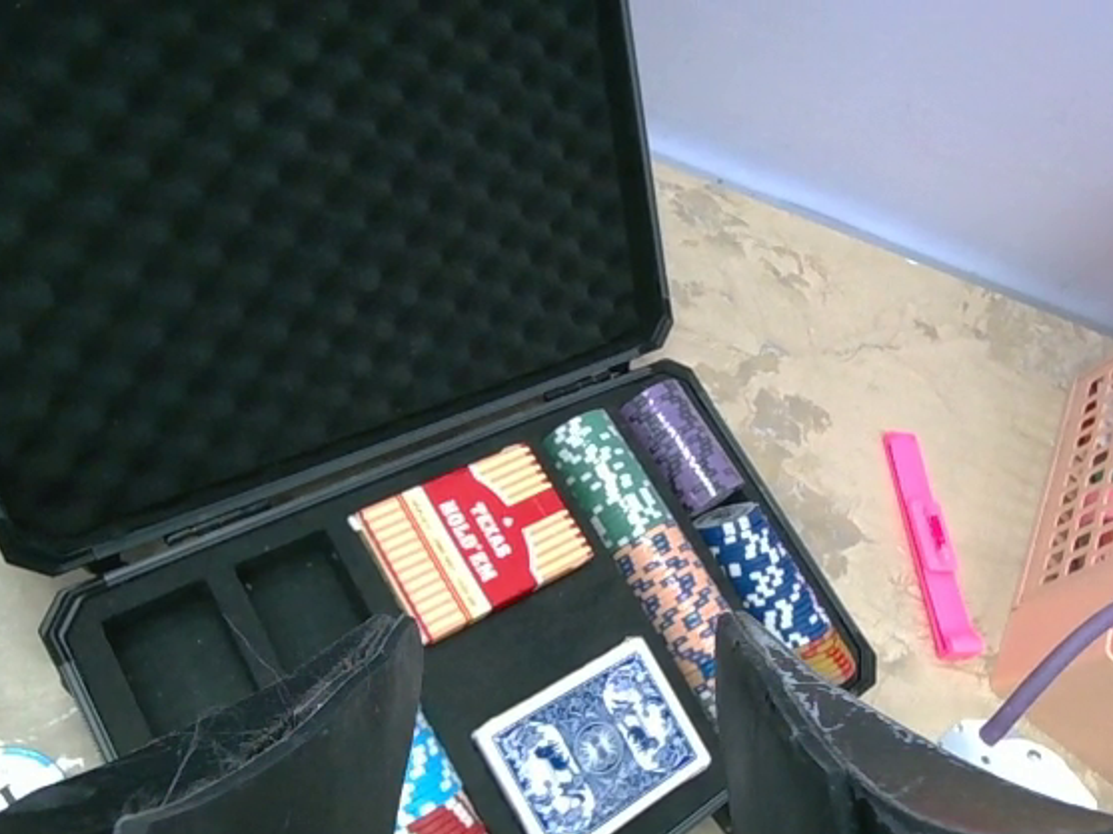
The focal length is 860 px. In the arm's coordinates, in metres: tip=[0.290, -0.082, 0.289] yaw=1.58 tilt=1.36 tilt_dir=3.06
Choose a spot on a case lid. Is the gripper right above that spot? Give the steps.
Case lid: pixel (252, 229)
Where the gripper would land: (349, 831)
Error right in the image ≈ -0.086 m
Error up in the image ≈ 0.219 m
Image right, in the arm's axes = (cos(yaw), sin(yaw)) = (cos(1.58), sin(1.58)) = (-0.009, 1.000)
Image up, in the arm's axes = (-sin(yaw), cos(yaw)) = (-1.000, -0.009)
Move = error right × image right + error up × image up = -0.086 × (-0.009, 1.000) + 0.219 × (-1.000, -0.009) = (-0.218, -0.088) m
Target = tip + move = (0.290, -0.082) + (-0.218, -0.088) = (0.072, -0.170) m
Length of the move = √((-0.218)² + (-0.088)²) = 0.235 m
Lined up (within 0.02 m)? 0.235 ≥ 0.02, so no
